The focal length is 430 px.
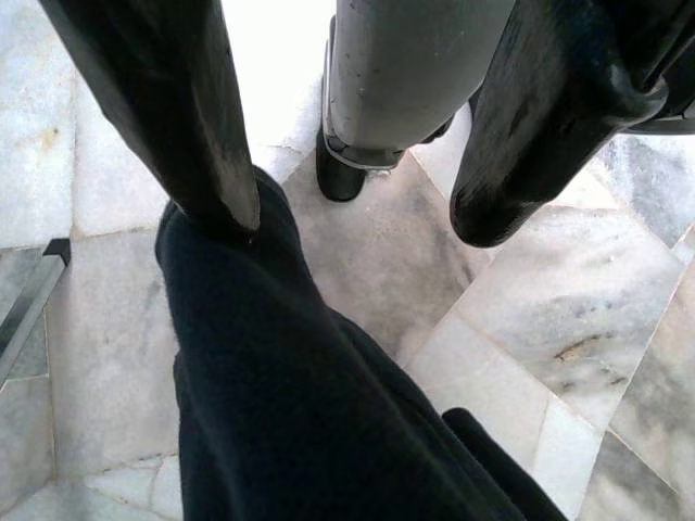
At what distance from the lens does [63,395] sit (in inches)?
22.42

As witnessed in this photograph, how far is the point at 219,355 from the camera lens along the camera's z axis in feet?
0.249

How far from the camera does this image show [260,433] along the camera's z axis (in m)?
0.068

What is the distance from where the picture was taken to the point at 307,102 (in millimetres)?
608

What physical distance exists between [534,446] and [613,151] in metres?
0.482

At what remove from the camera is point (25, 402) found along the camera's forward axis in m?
0.562

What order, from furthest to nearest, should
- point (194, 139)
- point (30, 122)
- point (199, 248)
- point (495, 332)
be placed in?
point (495, 332)
point (30, 122)
point (199, 248)
point (194, 139)

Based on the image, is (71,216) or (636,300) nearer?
(71,216)

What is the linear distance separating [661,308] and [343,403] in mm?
833

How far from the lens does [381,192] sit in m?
0.631

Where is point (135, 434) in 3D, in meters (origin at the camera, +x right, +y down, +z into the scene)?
(-0.286, 0.234, 0.587)

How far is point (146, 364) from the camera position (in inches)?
23.03

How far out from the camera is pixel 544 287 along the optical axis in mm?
678

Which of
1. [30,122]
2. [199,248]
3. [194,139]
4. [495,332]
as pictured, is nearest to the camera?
[194,139]

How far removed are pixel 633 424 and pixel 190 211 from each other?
0.857m

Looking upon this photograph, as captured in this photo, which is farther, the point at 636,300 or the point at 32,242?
the point at 636,300

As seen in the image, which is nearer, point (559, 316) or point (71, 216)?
point (71, 216)

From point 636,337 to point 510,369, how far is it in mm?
230

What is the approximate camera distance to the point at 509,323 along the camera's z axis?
67.0 centimetres

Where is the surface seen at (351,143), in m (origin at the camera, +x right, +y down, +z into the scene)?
(0.003, -0.089, 0.333)

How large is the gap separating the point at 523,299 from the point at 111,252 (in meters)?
0.593

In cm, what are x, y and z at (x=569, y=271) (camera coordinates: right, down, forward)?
(34.9, 1.6, 68.5)

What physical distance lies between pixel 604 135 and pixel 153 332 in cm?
61.0
